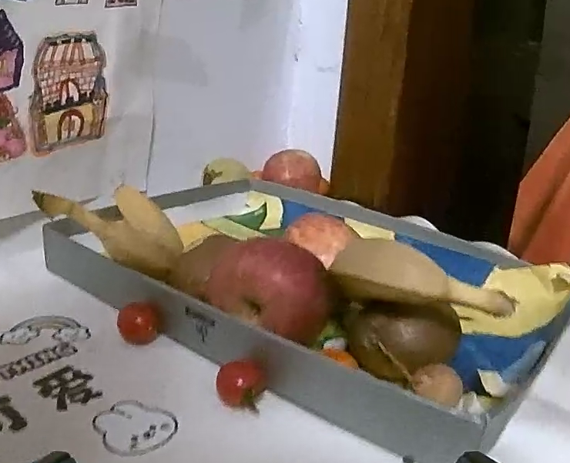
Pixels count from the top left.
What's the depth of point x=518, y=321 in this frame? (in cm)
40 cm
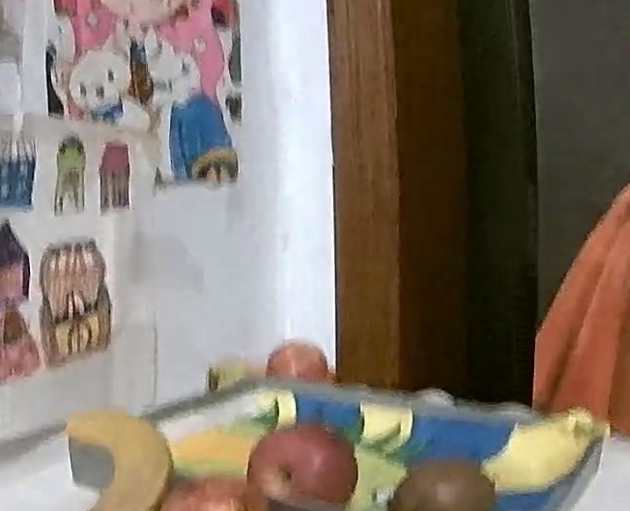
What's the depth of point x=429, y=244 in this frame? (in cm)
85 cm
